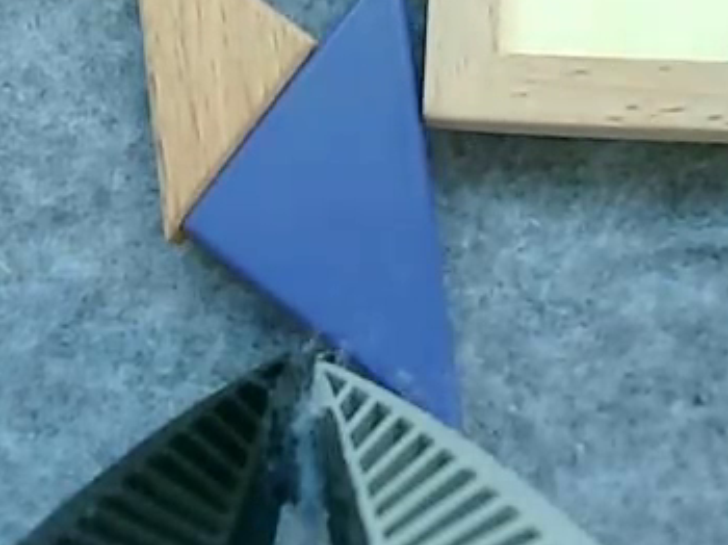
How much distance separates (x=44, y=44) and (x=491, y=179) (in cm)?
7.0

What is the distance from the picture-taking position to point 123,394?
137mm

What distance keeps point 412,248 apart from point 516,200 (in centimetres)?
1.9

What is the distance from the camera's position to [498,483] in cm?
9.9

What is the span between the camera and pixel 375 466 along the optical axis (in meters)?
0.104

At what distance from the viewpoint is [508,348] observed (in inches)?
5.21

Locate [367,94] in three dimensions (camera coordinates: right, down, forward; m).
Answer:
(0.000, -0.024, 0.127)

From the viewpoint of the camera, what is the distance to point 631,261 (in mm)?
131

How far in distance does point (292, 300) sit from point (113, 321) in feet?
0.096

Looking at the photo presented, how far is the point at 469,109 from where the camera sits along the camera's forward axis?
12.4 cm

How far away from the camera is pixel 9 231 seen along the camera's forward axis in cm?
13.9

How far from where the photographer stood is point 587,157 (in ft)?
0.435

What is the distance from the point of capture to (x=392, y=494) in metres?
0.100

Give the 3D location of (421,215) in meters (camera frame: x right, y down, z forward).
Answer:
(0.008, -0.008, 0.125)

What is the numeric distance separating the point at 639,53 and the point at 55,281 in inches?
3.52

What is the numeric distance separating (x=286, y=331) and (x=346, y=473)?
0.034m

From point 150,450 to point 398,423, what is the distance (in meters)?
0.028

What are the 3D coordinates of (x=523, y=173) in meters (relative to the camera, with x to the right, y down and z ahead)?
(0.023, -0.014, 0.133)
